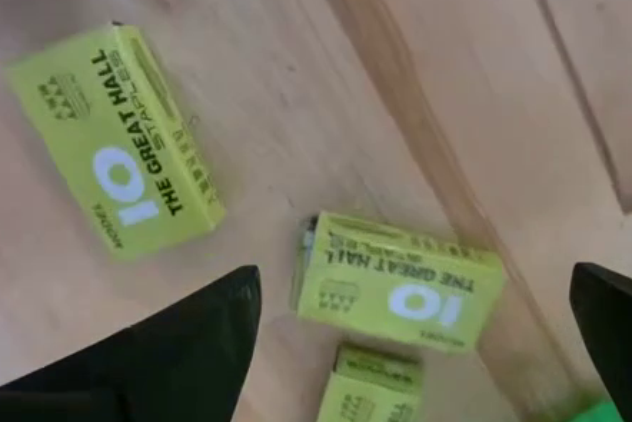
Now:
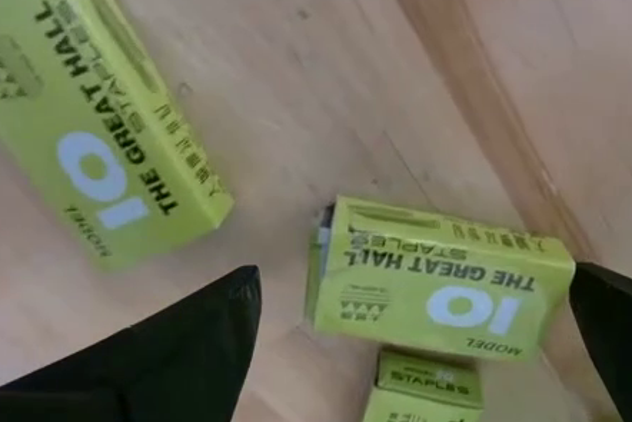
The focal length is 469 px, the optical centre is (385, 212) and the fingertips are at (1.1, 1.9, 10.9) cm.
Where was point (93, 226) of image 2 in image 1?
[112, 222]
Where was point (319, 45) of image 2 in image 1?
[302, 92]
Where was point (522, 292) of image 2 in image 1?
[464, 292]
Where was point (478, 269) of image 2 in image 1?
[429, 271]
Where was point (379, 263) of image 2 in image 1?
[351, 262]
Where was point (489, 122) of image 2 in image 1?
[432, 159]
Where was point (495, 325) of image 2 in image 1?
[443, 319]
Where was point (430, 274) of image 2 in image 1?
[391, 273]
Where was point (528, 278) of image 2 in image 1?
[469, 280]
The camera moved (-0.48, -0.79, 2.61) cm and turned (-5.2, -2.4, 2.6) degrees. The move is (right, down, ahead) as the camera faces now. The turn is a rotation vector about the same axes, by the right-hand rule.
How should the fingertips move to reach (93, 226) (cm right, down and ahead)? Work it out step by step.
Same point in image 1: (112, 222)
Lens distortion: small
Without the rotation = (112, 222) rotated by (5.2, 2.4, -2.6) degrees = (137, 191)
Disparity in x = 137 - 93 = 44 px
Pixels from centre = 137 - 385 = -248 px
Depth = (focal length · move right - pixels from centre · move ahead) / disparity = (469 · (-0.48) - (-248) · 2.61) / 44 = (-225.12 - (-647.28)) / 44 = 422.16 / 44 = 9.6 cm
Right of the camera = (x - centre x) · depth / focal length = (93 - 385) · 9.6 / 469 = -6.0 cm
Down from the camera = (y - centre y) · depth / focal length = (226 - 212) · 9.6 / 469 = 0.3 cm
Offset = (right, down, depth) - fingertips = (-6.0, 0.3, 9.6) - (1.1, 1.9, 10.9) = (-7.1, -1.6, -1.3) cm
Would the fingertips close on that exact spot? no
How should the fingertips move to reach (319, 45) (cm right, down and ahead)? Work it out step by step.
Same point in image 1: (302, 92)
Lens distortion: small
Without the rotation = (302, 92) rotated by (5.2, 2.4, -2.6) degrees = (314, 50)
Disparity in x = 314 - 319 = -5 px, too small to triangulate
Estimated depth ≈ 9.0 cm
Right of the camera = (x - centre x) · depth / focal length = (319 - 385) · 9.0 / 469 = -1.3 cm
Down from the camera = (y - centre y) · depth / focal length = (45 - 212) · 9.0 / 469 = -3.2 cm
Offset = (right, down, depth) - fingertips = (-1.3, -3.2, 9.0) - (1.1, 1.9, 10.9) = (-2.4, -5.1, -1.9) cm
Would the fingertips close on that exact spot? no
